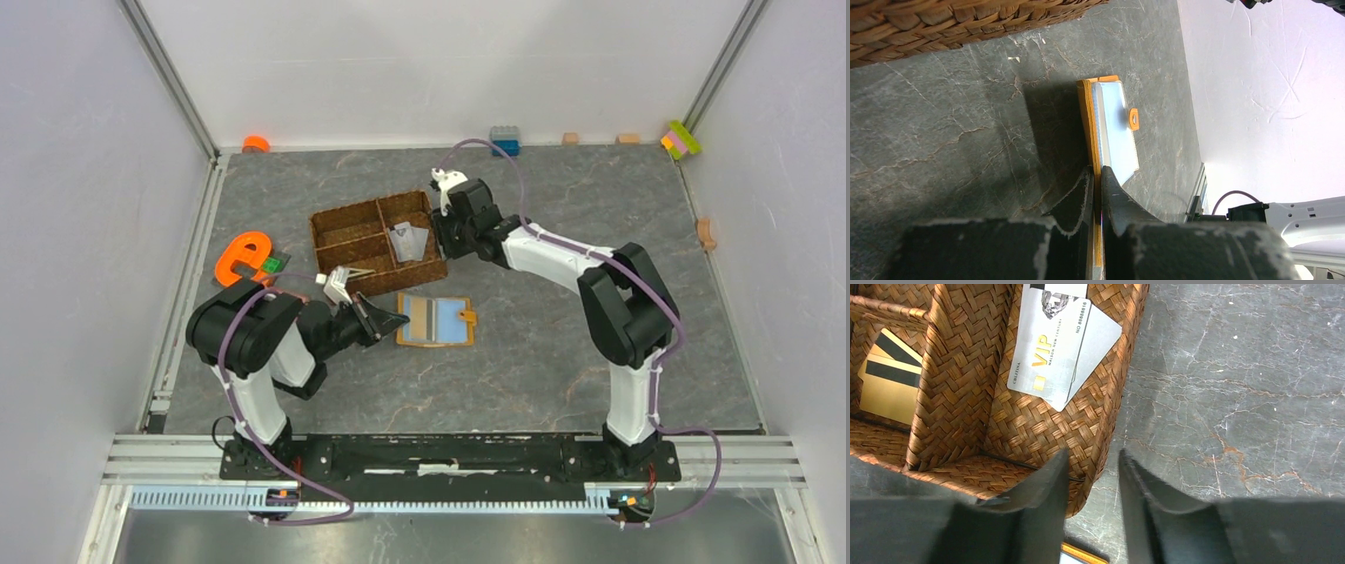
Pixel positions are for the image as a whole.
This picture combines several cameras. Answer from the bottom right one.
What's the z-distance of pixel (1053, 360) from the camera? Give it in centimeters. About 20.9 centimeters
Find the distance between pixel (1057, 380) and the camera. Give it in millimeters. About 210 millimeters
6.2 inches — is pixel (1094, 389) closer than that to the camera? No
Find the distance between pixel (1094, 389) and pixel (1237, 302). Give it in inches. About 5.0 inches
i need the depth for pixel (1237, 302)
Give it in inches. About 7.5 inches
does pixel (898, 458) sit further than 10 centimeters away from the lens Yes
